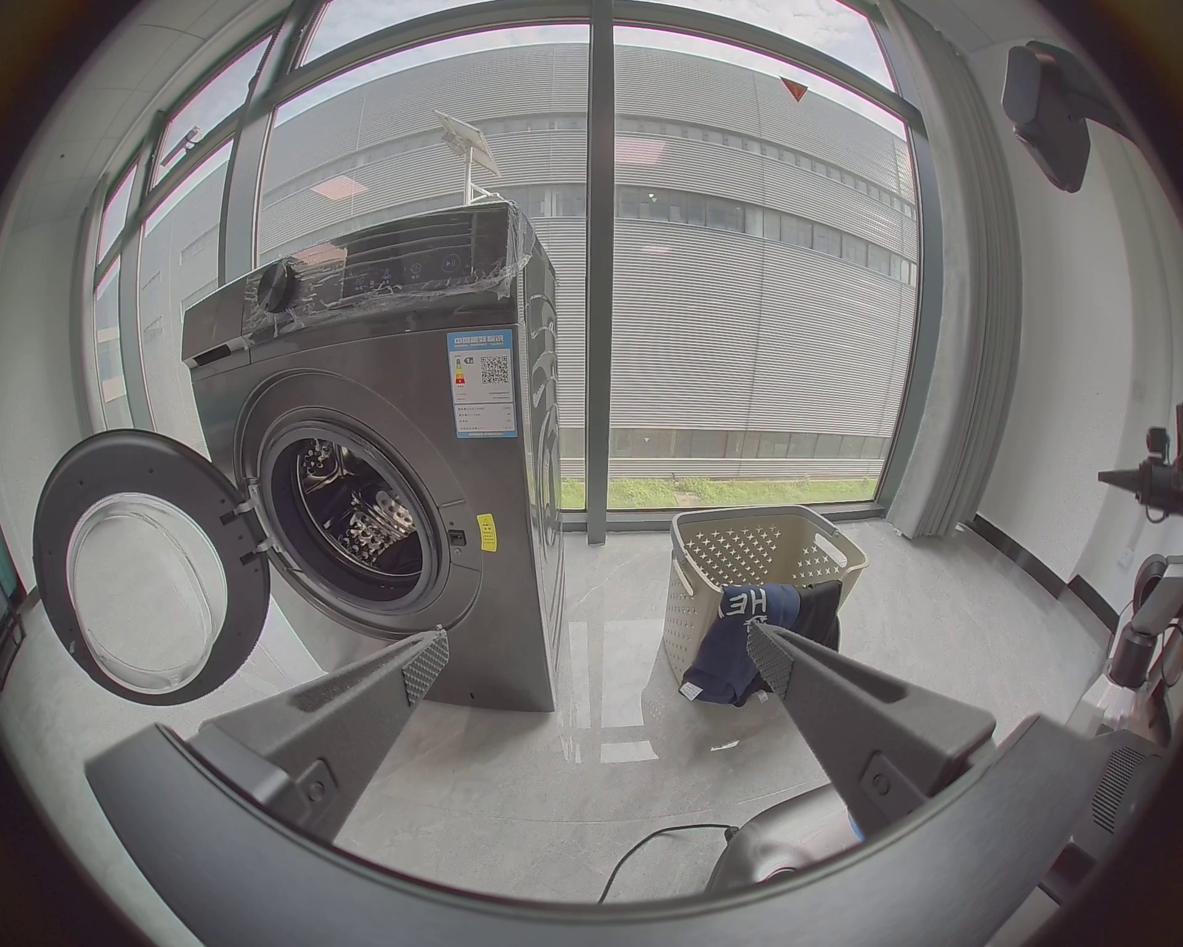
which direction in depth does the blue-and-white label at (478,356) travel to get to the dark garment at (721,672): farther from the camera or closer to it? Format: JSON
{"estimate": "farther"}
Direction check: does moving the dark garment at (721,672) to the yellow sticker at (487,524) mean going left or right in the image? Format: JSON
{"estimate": "left"}
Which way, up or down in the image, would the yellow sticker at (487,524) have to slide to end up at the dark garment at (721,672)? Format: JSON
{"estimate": "down"}
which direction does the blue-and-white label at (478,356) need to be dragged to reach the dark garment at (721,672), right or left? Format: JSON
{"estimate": "right"}
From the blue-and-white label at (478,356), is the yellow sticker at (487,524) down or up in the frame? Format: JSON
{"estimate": "down"}
